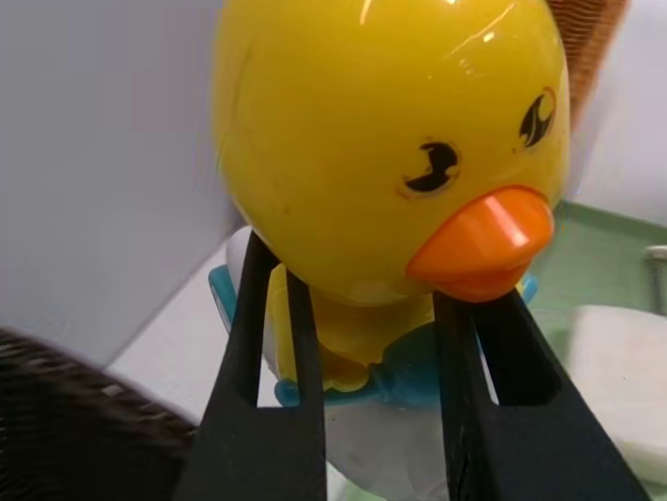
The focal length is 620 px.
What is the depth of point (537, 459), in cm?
8.9
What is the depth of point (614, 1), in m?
0.483
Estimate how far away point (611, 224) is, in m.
0.418
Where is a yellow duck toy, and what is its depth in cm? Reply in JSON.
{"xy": [387, 98], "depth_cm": 8.9}
